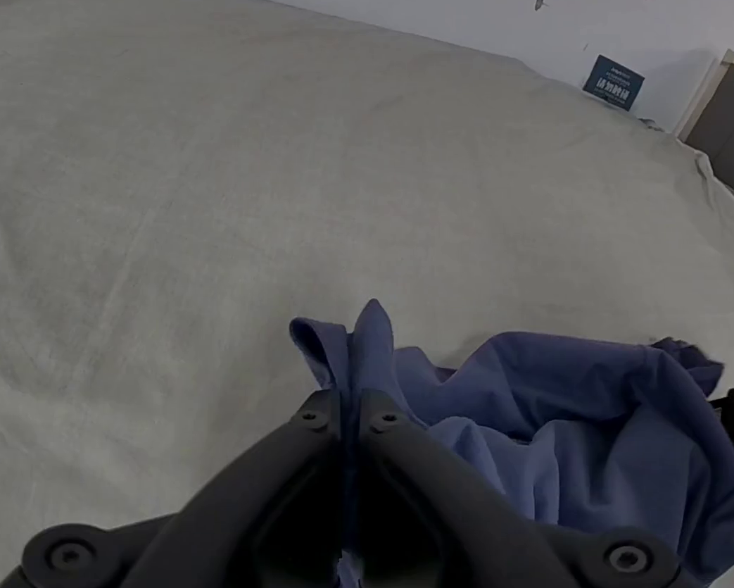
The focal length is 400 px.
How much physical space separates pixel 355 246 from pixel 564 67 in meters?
0.93

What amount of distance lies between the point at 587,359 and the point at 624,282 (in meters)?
0.23

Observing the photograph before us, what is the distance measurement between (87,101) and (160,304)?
287mm

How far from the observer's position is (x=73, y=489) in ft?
0.53

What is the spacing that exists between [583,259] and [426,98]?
316 mm

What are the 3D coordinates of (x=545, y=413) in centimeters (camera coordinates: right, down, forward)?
(10.7, 7.5, 22.4)

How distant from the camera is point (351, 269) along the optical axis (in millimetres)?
297

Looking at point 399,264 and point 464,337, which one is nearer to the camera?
point 464,337

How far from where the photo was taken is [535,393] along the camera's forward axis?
219 millimetres

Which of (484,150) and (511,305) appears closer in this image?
(511,305)

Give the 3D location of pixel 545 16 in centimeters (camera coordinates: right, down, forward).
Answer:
(45.4, -65.4, 74.8)

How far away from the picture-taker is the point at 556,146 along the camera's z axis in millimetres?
539

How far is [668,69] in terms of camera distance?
0.79 meters

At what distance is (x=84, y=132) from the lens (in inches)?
11.82

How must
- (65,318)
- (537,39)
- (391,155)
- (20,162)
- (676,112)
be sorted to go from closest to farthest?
1. (65,318)
2. (20,162)
3. (391,155)
4. (537,39)
5. (676,112)

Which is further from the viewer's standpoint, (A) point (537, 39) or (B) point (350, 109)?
(A) point (537, 39)

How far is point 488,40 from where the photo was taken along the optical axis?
2.679ft

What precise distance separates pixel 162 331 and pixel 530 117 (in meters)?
0.63

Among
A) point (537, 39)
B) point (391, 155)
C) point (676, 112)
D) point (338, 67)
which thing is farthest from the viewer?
point (676, 112)

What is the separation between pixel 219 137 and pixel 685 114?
126.8cm

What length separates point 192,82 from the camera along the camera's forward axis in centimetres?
39.3

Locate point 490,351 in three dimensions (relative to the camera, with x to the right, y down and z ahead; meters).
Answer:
(0.067, 0.033, 0.213)

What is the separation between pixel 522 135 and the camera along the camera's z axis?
1.737 feet
